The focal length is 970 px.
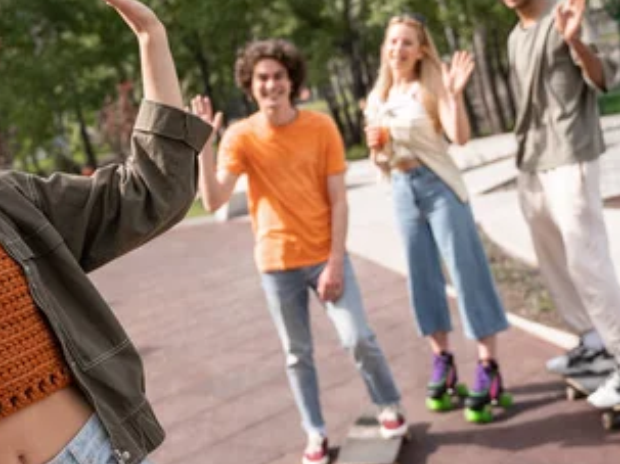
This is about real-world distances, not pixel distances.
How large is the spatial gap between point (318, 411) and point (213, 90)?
31.5 meters

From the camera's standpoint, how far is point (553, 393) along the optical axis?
4905 millimetres

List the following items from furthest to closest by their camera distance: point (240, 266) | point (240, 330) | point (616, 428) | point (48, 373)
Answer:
point (240, 266)
point (240, 330)
point (616, 428)
point (48, 373)

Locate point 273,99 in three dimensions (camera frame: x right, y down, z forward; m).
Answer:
(-0.17, -0.61, 4.43)

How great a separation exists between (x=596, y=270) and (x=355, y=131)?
29603mm

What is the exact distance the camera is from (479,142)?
66.2ft

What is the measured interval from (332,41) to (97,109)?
907 centimetres

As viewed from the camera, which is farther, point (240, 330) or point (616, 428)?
point (240, 330)

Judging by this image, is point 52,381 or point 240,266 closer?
point 52,381

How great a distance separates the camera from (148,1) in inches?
1300

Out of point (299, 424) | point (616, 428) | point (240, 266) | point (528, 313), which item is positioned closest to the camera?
point (616, 428)

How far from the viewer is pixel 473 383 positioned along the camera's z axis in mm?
5065

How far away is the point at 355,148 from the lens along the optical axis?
30848 millimetres

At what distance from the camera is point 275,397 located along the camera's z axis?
577 centimetres

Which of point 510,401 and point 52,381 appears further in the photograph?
point 510,401

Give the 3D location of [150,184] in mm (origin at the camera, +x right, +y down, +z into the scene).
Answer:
(-349, -103, 2094)

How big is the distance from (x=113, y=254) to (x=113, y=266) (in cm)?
1161

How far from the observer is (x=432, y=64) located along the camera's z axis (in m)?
4.95

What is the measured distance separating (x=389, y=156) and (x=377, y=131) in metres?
0.14

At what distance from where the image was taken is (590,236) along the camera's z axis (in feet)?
14.1

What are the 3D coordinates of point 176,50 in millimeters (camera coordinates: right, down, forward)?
(-4519, -6181, 32577)

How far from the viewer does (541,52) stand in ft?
14.6

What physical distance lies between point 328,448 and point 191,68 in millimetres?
30762
